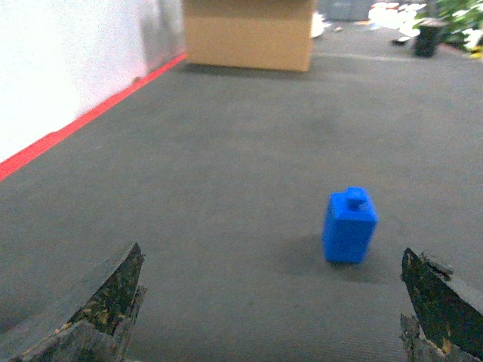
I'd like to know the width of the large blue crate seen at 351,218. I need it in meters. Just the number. 0.054
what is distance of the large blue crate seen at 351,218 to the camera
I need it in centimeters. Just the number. 32.0
